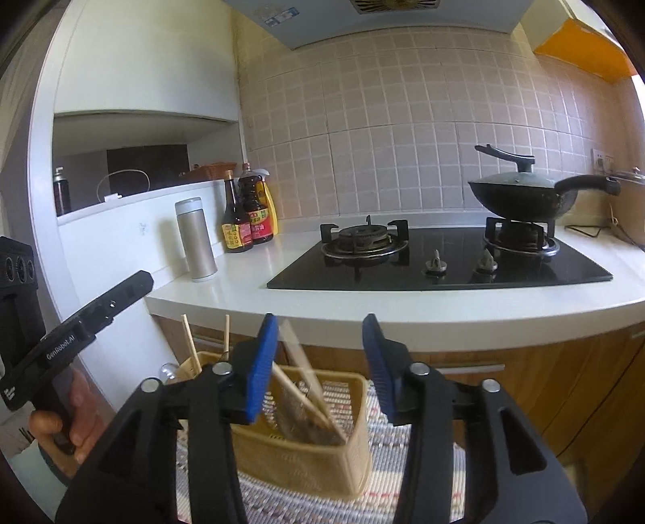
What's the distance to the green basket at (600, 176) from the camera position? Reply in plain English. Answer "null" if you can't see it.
null
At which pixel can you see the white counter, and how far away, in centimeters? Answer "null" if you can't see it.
(250, 278), 52.4 centimeters
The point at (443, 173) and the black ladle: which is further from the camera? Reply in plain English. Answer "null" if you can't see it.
null
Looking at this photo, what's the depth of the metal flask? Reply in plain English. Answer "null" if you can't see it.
It's roughly 53.1 centimeters from the lens.
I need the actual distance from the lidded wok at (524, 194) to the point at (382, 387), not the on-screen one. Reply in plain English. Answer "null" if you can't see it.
49.5 centimeters or so.
